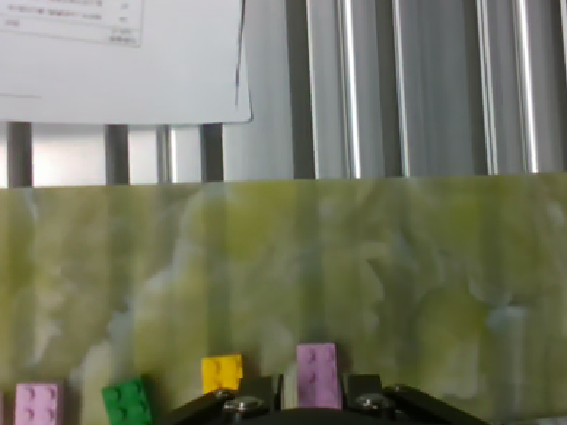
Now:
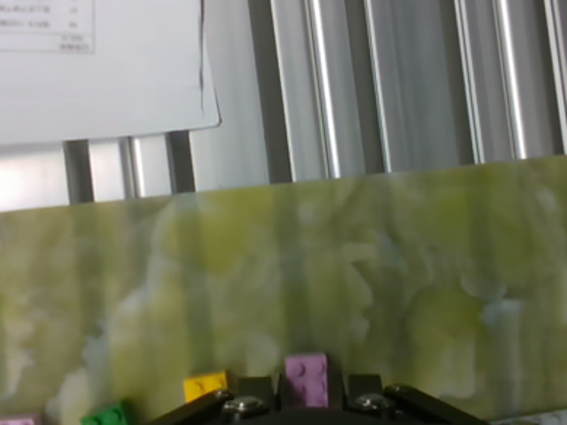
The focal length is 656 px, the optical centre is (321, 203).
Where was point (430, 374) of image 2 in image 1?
[435, 372]
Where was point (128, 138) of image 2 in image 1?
[165, 128]
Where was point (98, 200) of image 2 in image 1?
[133, 183]
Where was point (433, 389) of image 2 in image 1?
[436, 387]
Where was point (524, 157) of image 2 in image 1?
[535, 171]
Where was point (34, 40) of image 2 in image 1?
[86, 31]
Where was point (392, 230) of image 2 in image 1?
[407, 232]
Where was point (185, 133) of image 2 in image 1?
[219, 126]
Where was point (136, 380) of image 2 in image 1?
[156, 357]
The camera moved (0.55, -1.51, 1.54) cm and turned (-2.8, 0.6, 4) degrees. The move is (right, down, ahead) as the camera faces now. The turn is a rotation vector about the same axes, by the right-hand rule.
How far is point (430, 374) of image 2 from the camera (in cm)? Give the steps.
Same point in image 1: (435, 372)
Lens distortion: small
With the camera's turn undone = (435, 372) rotated by (2.8, -0.6, -4) degrees = (437, 330)
Parallax in y = 330 − 374 = -44 px
Pixels from centre = 330 − 203 = 127 px
Depth = (focal length × move down − pixels from centre × move ahead) ÷ parallax = (656 × (-1.51) − 127 × 1.54) ÷ (-44) = (-990.56 − 195.58) ÷ (-44) = -1186.14 ÷ (-44) = 27.0 cm
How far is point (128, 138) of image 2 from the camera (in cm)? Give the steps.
Same point in image 1: (165, 128)
Lens distortion: small
With the camera's turn undone = (165, 128) rotated by (2.8, -0.6, -4) degrees = (151, 107)
Parallax in y = 107 − 138 = -31 px
Pixels from centre = 107 − 203 = -96 px
Depth = (focal length × move down − pixels from centre × move ahead) ÷ parallax = (656 × (-1.51) − (-96) × 1.54) ÷ (-31) = (-990.56 − (-147.84)) ÷ (-31) = -842.72 ÷ (-31) = 27.2 cm
